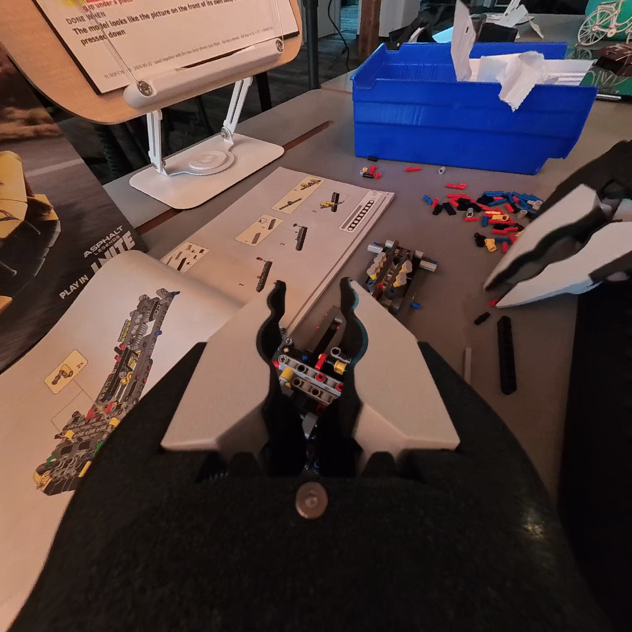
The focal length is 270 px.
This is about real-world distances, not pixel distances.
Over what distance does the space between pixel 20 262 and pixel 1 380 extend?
0.340 feet

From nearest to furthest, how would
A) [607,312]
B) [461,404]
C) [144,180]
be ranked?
[461,404] < [607,312] < [144,180]

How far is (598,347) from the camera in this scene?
0.206 meters

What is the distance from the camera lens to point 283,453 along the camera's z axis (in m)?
0.175

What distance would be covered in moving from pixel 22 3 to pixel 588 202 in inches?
18.57

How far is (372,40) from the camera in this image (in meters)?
3.334

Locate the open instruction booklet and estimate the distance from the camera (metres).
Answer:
(290, 232), 0.328 metres

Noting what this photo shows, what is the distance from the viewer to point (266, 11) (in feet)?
1.092

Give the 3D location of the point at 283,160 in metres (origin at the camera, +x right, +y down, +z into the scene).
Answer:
(-0.056, -0.265, 0.451)

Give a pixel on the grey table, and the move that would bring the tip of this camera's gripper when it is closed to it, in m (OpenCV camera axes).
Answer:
[444,342], offset (0.112, 0.037, 0.079)

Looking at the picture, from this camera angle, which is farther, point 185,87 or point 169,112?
point 169,112

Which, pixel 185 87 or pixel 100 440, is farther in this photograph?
pixel 185 87

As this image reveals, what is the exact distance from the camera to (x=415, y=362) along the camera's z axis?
0.286ft

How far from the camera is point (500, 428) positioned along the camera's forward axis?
0.219 feet

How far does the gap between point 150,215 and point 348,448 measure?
0.394 m

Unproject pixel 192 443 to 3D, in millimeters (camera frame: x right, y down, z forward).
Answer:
(-29, 30, 63)

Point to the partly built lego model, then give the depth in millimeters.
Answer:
(398,277), 232 millimeters

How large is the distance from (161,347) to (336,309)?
153 millimetres

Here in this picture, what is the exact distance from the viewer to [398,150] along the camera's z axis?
410 mm

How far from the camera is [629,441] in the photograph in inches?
6.37
